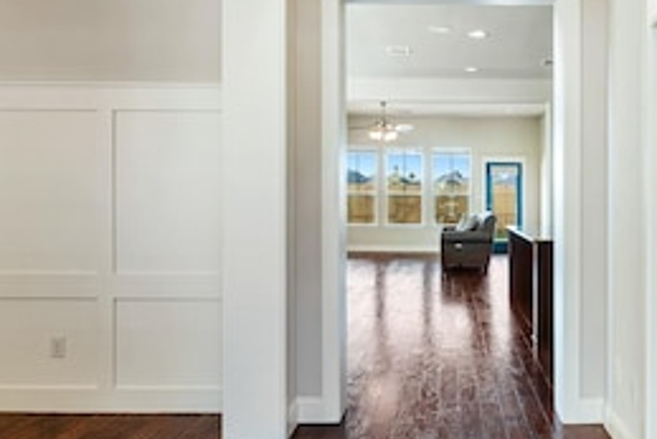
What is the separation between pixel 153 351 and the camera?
14.0ft

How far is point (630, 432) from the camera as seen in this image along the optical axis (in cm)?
320

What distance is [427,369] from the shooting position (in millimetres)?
5084

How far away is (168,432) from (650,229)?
2.58 meters

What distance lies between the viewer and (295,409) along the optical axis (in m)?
3.87

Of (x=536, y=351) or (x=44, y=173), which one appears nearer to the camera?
(x=44, y=173)

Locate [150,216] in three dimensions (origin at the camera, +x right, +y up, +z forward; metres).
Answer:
(-0.97, 0.01, 4.27)

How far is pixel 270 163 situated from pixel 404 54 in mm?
5541

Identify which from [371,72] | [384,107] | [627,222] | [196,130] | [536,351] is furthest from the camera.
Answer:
[384,107]

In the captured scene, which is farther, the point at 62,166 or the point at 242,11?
the point at 62,166

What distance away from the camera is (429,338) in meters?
6.16

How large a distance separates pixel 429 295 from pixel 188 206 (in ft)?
16.3

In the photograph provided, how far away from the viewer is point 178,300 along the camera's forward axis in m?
4.24

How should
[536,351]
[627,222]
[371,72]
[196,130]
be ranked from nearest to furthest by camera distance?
1. [627,222]
2. [196,130]
3. [536,351]
4. [371,72]

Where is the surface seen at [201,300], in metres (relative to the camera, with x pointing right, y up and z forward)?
(-0.69, -0.45, 4.22)

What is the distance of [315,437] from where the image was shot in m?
3.72

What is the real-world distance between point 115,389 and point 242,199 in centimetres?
145

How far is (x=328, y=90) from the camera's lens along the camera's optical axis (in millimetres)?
3878

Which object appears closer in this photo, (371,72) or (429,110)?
(371,72)

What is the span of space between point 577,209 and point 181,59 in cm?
231

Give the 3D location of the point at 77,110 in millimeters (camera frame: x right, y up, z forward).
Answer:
(-1379, 608, 4297)

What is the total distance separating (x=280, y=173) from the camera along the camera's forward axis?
3.62 meters

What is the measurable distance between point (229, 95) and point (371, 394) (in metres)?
2.02
